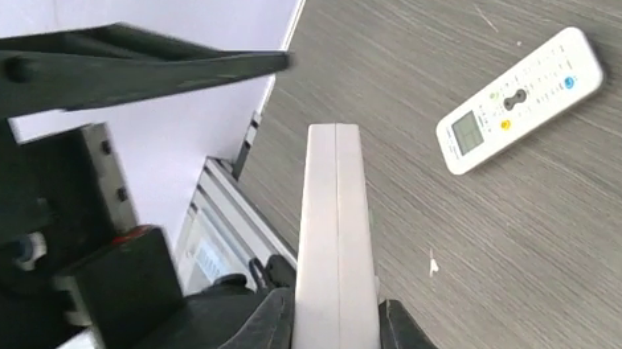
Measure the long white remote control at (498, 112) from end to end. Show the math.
Real size: about 12.9 cm
Edge pixels: (442, 149), (593, 51)
Size in pixels = sqrt((593 - 442)^2 + (149 - 51)^2) = 180 px
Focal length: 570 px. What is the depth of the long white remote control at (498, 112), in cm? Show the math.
Depth = focal length * real size / size in pixels = 570 * 12.9 / 180 = 40.9 cm
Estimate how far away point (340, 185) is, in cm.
17.1
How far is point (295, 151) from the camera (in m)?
0.64
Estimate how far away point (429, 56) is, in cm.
49.8
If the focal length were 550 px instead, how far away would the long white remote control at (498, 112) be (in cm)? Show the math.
Depth = focal length * real size / size in pixels = 550 * 12.9 / 180 = 39.4 cm
